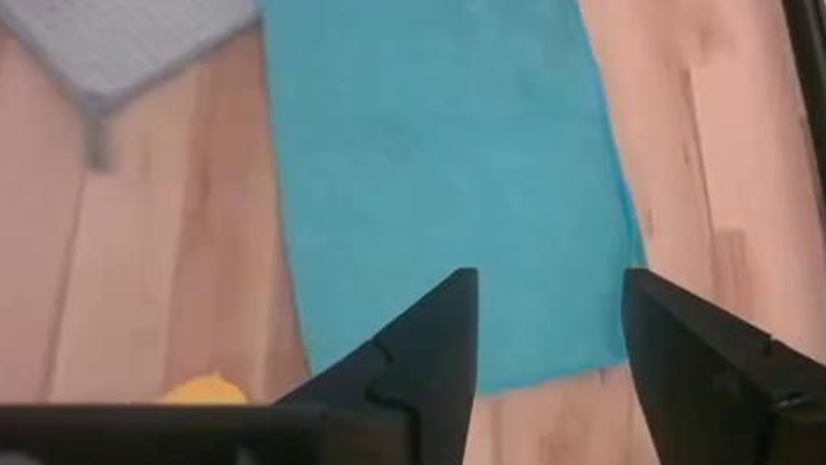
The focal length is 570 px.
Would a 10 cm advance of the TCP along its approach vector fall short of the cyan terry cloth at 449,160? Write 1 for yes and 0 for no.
1
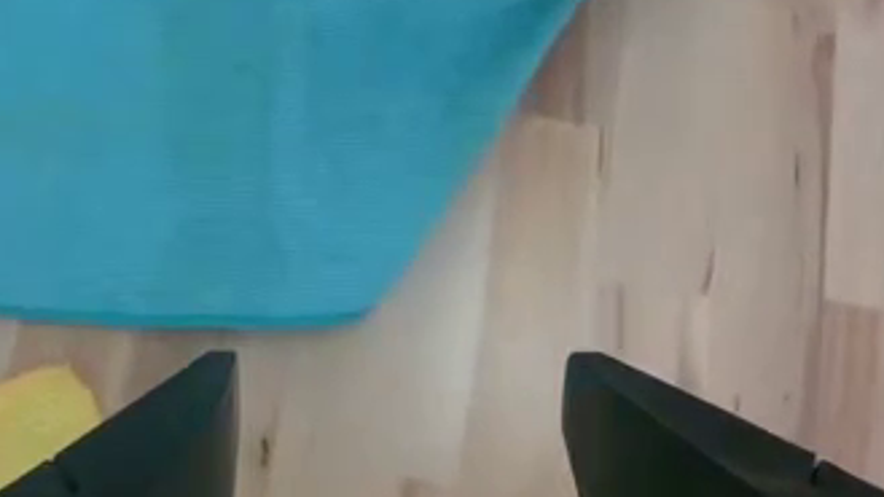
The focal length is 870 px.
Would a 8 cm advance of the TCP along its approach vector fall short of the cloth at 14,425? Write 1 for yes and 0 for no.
1
